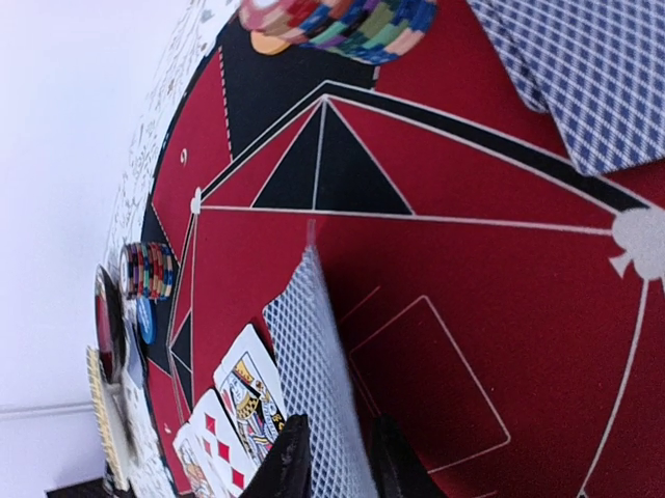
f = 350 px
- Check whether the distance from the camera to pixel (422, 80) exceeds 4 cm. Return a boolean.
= true
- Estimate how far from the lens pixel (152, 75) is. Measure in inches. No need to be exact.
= 12
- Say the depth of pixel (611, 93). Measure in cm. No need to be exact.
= 5
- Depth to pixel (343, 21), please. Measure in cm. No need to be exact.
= 8
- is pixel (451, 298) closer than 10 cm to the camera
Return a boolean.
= true
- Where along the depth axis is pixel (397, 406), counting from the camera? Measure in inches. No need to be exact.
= 4
